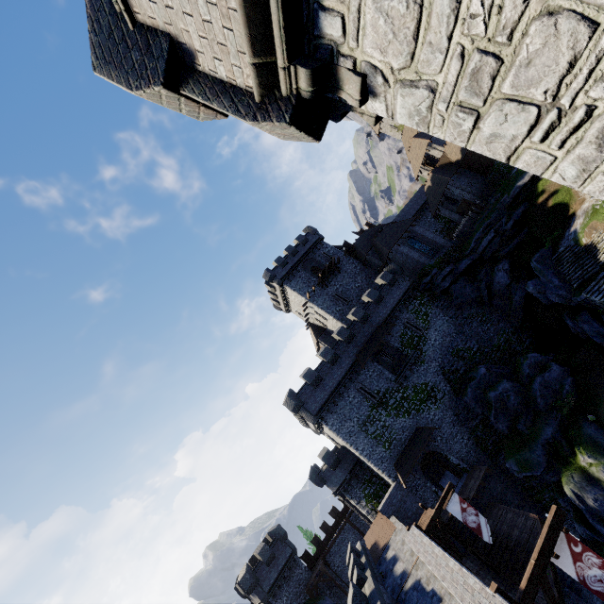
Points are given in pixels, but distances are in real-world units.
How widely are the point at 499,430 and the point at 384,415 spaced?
32.9 ft

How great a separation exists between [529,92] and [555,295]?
106 feet

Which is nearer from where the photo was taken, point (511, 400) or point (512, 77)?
point (512, 77)

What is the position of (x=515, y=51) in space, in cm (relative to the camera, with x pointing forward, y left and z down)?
(231, -164, -192)

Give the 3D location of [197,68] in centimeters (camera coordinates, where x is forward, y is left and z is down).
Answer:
(421, 145, -326)

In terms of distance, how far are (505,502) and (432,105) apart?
114ft

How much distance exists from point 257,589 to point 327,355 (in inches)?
1067

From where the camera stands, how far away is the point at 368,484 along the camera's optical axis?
1262 inches

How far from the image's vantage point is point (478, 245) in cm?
3412

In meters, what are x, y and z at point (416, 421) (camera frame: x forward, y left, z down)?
(29.97, -11.38, 11.85)

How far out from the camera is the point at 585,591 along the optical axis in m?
16.8

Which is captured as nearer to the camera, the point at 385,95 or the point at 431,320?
the point at 385,95

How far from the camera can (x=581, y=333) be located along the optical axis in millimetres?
26094

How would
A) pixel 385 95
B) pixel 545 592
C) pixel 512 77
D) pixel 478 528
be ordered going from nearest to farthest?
pixel 512 77
pixel 385 95
pixel 545 592
pixel 478 528

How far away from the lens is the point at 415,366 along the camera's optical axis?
3225 cm

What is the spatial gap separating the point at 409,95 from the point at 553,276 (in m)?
32.3

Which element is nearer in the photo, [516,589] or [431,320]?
[516,589]

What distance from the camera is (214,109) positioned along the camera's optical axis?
514 cm

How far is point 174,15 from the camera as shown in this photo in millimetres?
3766

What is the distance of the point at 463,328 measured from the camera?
1324 inches

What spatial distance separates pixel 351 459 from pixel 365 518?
7482mm

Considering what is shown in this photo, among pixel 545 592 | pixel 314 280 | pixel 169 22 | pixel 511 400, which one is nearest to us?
pixel 169 22

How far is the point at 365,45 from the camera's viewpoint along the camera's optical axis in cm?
296
